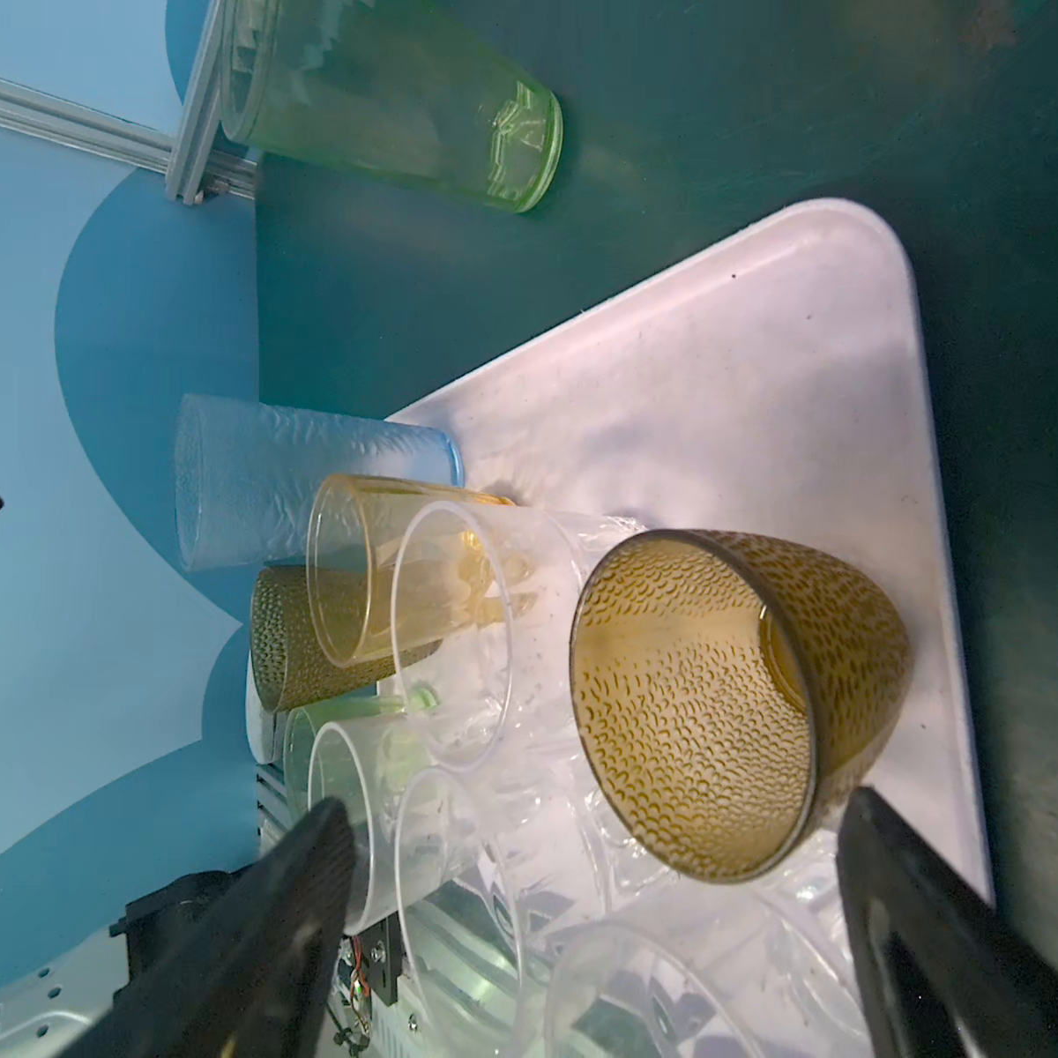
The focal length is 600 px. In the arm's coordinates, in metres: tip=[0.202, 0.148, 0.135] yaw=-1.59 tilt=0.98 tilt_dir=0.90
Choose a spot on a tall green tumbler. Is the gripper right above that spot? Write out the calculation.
Tall green tumbler: pixel (368, 85)
Where the gripper would land: (896, 684)
Error right in the image ≈ -0.153 m
Error up in the image ≈ 0.208 m
Image right, in the arm's axes = (cos(yaw), sin(yaw)) = (cos(-1.59), sin(-1.59)) = (-0.019, -1.000)
Image up, in the arm's axes = (-sin(yaw), cos(yaw)) = (1.000, -0.019)
Move = error right * image right + error up * image up = -0.153 * (-0.019, -1.000) + 0.208 * (1.000, -0.019) = (0.211, 0.149) m
New position = tip + move = (0.202, 0.148) + (0.211, 0.149) = (0.413, 0.297) m
Distance to move = sqrt(0.211^2 + 0.149^2) = 0.258 m
Lined up (within 0.02 m)? 0.258 >= 0.02, so no
